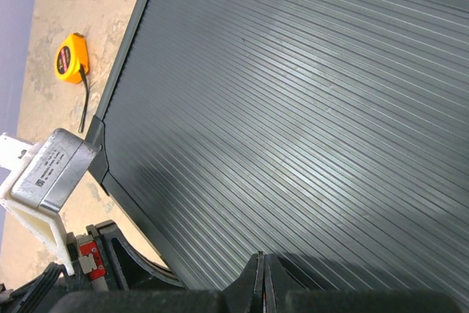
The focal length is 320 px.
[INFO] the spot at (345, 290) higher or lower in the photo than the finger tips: lower
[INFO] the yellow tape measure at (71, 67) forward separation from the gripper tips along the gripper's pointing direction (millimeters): 339
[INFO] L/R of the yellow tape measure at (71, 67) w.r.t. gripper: left
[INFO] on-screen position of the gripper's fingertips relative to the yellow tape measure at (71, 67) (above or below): below
